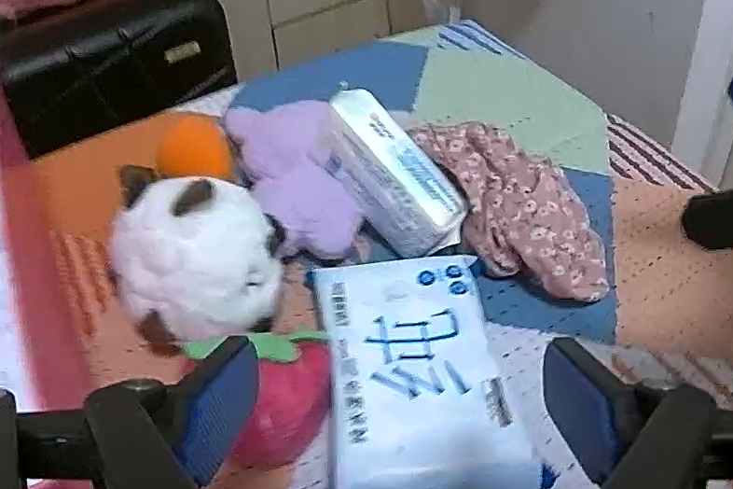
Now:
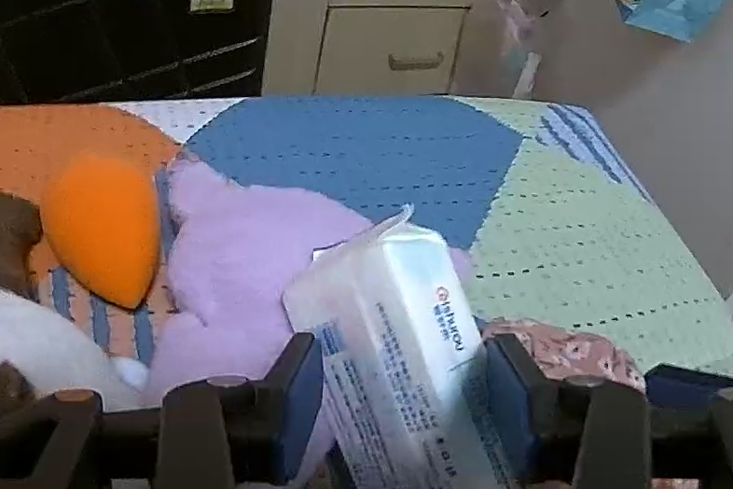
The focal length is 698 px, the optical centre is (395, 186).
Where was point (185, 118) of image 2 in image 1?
[216, 103]
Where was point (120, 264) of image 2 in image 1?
[213, 171]
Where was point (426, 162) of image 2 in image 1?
[371, 80]
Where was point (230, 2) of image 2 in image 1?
[196, 46]
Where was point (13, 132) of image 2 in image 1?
[113, 144]
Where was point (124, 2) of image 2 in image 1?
[115, 73]
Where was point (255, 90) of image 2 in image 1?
hidden
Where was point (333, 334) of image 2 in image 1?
[338, 147]
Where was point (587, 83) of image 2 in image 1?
[504, 16]
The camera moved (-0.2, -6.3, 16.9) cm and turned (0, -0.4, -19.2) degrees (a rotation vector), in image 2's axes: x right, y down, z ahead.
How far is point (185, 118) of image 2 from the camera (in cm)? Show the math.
Same point in image 1: (216, 103)
Lens distortion: too large to triangulate
Estimated depth ~ 28.6 cm
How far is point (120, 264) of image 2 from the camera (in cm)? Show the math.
Same point in image 1: (213, 171)
Lens distortion: too large to triangulate
Estimated depth ~ 19.9 cm
